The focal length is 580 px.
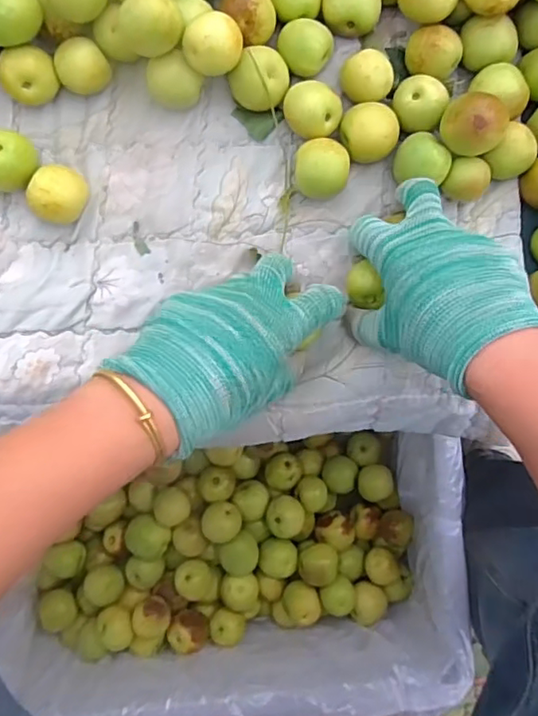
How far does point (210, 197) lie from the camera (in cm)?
37.2

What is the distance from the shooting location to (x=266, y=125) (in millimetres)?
372

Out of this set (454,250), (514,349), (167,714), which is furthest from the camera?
(167,714)

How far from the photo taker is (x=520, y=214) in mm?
383

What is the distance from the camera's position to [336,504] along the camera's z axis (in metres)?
0.614

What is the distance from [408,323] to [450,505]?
0.861ft

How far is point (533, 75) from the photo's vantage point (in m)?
0.366

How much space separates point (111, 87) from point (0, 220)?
0.115m

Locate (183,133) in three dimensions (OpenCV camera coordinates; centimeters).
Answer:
(-5.7, -15.0, 37.2)

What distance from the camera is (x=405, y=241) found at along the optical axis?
311 millimetres

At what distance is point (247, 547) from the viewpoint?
0.569 meters

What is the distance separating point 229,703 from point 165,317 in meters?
0.361

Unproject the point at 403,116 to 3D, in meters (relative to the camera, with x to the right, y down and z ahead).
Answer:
(0.088, -0.158, 0.359)

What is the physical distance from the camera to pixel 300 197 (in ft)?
1.234

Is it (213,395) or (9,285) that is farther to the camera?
(9,285)

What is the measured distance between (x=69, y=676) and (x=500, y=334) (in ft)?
1.618

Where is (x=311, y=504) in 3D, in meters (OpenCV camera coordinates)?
(0.042, 0.140, 0.581)

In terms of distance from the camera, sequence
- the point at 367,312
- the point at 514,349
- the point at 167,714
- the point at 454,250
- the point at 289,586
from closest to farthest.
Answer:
the point at 514,349 → the point at 454,250 → the point at 367,312 → the point at 167,714 → the point at 289,586

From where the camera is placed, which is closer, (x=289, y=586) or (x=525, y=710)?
(x=525, y=710)

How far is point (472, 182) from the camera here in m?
0.362

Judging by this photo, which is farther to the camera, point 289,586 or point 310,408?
point 289,586

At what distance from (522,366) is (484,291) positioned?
4.4cm

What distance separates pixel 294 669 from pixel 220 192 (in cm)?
41.5
